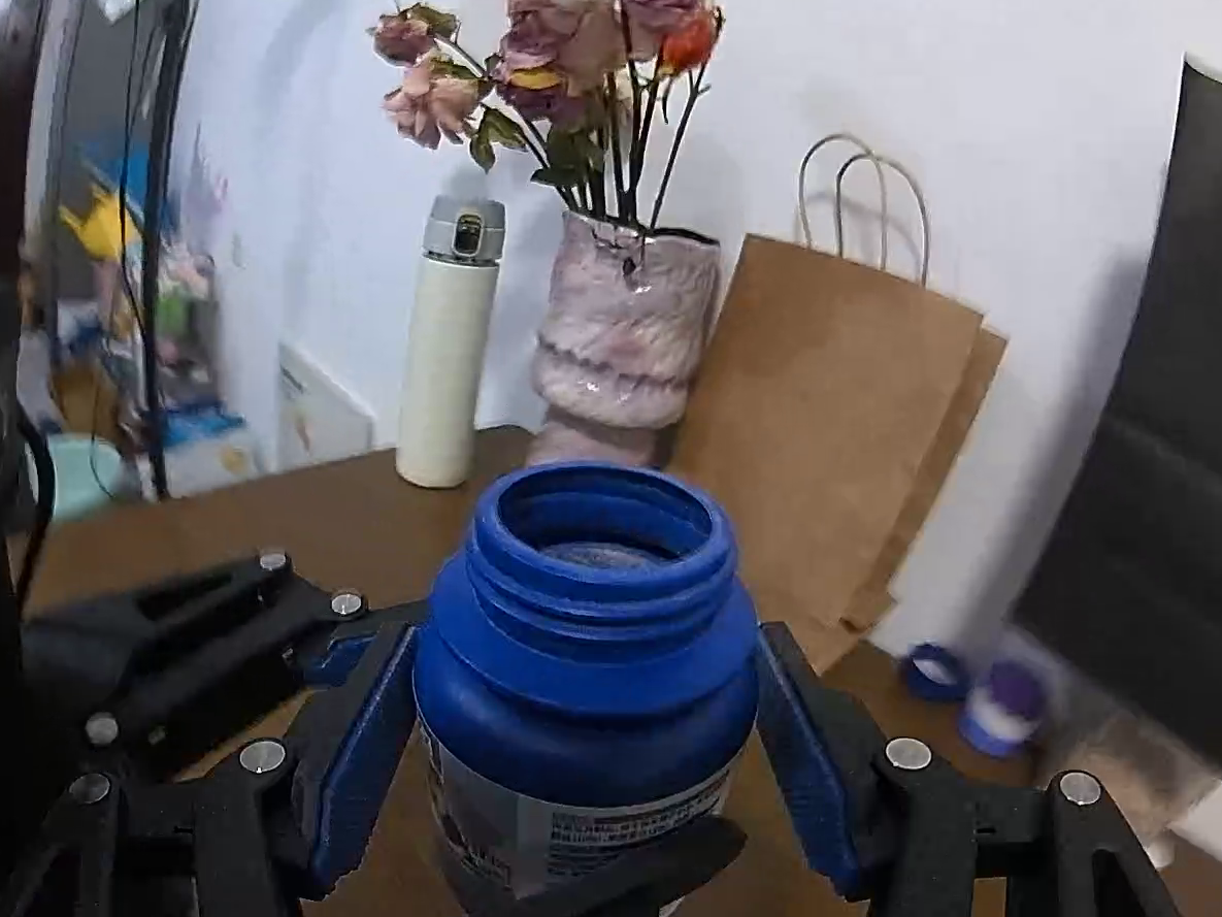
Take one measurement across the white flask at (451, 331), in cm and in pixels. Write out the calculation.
Physical size ≈ 6.2 cm
Endpoints: (409, 325), (487, 337)
Size in pixels = √((487 − 409)² + (337 − 325)²) = 79 px
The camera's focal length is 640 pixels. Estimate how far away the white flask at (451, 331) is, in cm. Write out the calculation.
Depth = focal length × physical size / size in pixels = 640 × 6.2 / 79 = 50.2 cm
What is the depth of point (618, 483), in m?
0.115
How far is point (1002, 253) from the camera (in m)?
0.335
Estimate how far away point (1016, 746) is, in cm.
33.6
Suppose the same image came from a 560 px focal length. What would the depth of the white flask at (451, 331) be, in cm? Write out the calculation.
Depth = focal length × physical size / size in pixels = 560 × 6.2 / 79 = 43.9 cm
